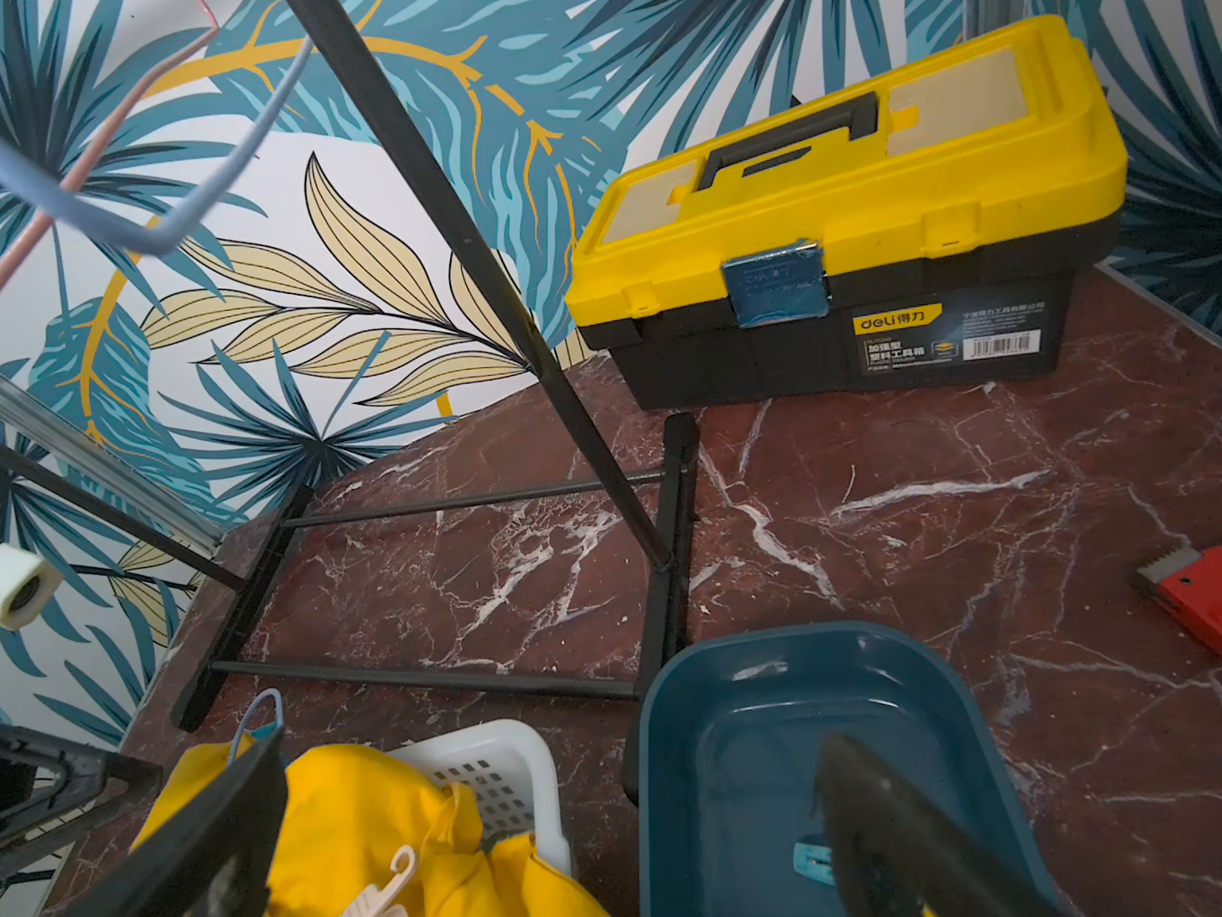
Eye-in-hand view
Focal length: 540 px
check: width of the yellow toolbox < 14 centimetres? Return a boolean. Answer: false
